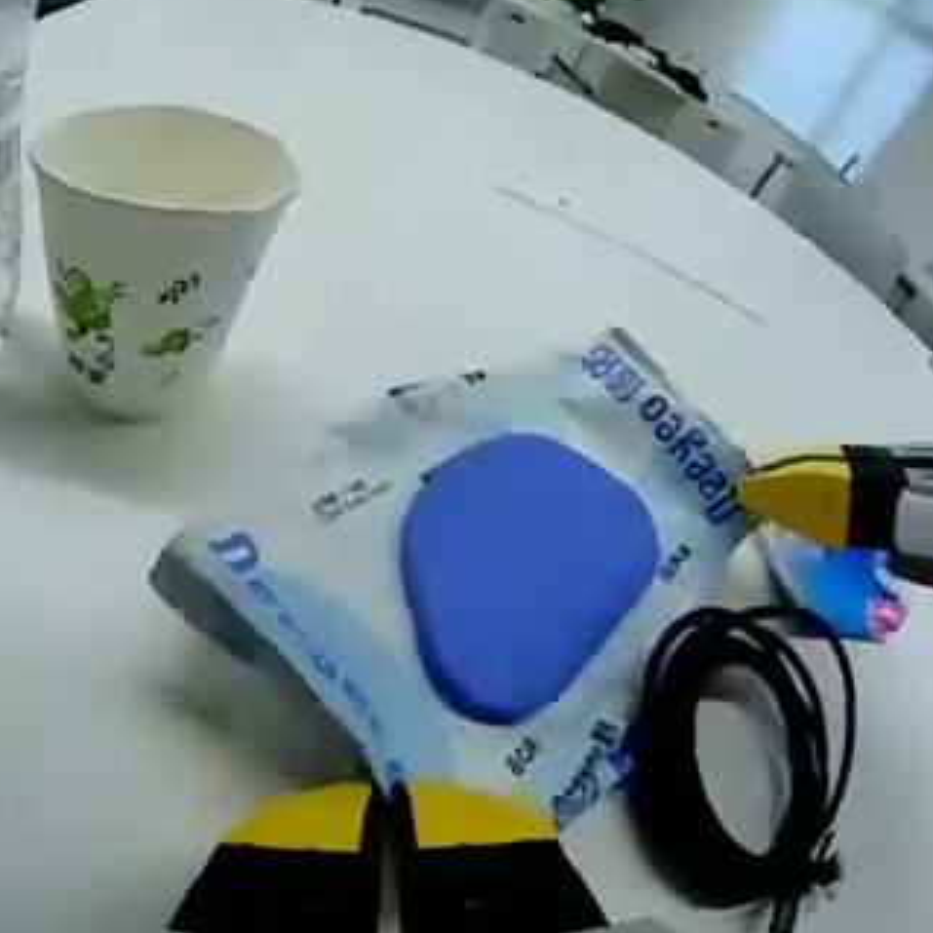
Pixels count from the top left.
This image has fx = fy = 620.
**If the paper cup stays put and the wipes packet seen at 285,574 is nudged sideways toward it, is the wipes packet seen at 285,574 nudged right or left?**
Left

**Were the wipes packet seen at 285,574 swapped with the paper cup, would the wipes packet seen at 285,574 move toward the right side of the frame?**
No

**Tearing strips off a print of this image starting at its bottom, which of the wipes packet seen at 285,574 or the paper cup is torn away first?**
The wipes packet

